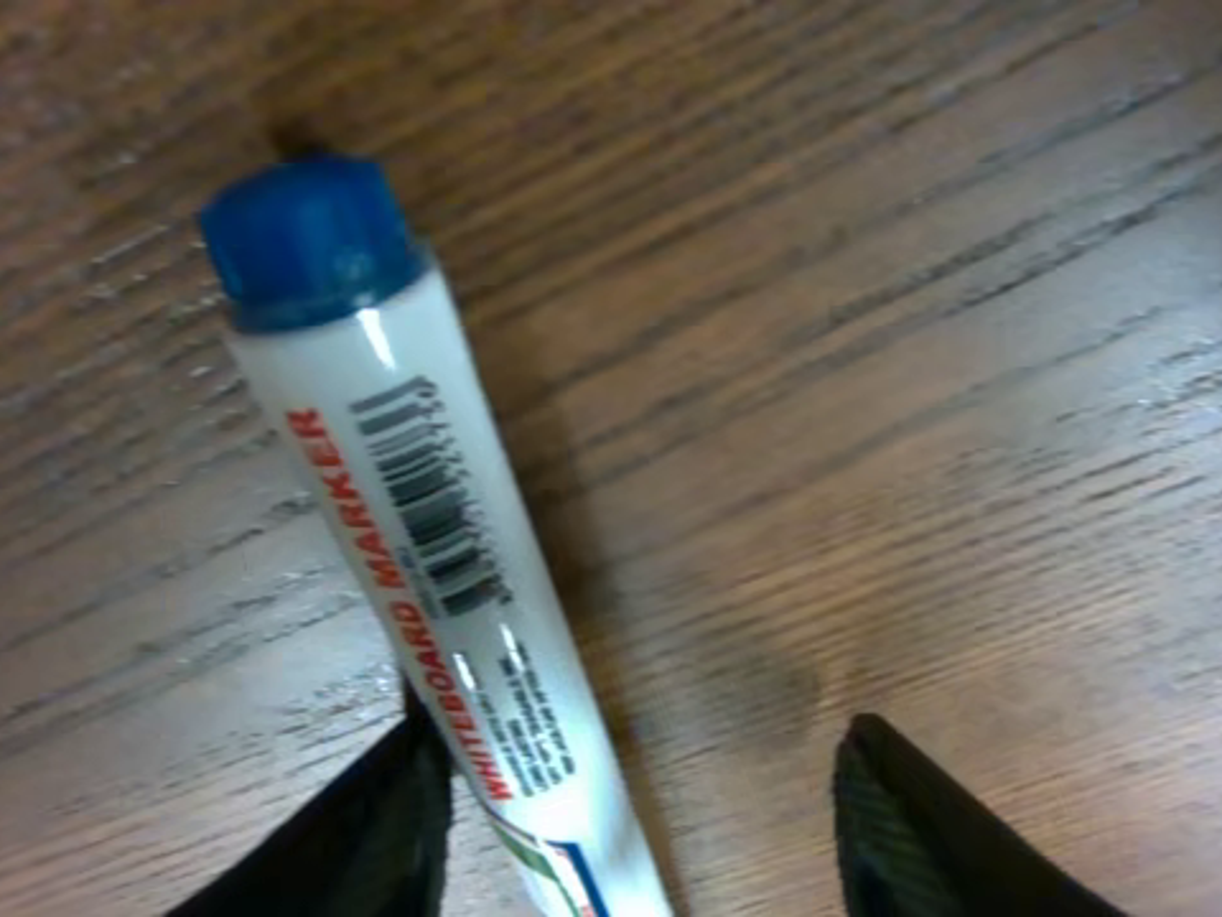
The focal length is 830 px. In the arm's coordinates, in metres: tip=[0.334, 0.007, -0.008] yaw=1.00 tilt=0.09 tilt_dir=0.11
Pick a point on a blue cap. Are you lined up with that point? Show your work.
Blue cap: pixel (299, 235)
Where the gripper would land: (642, 753)
Error right in the picture ≈ -0.023 m
Error up in the picture ≈ 0.062 m
Picture right, in the arm's axes = (cos(yaw), sin(yaw)) = (cos(1.00), sin(1.00)) = (0.540, 0.841)
Picture up, in the arm's axes = (-sin(yaw), cos(yaw)) = (-0.841, 0.540)
Move = error right · picture right + error up · picture up = -0.023 · (0.540, 0.841) + 0.062 · (-0.841, 0.540) = (-0.065, 0.014) m
Target = tip + move = (0.334, 0.007) + (-0.065, 0.014) = (0.269, 0.021) m
Distance to move = √((-0.065)² + 0.014²) = 0.066 m
Lined up (within 0.02 m)? 0.066 ≥ 0.02, so no
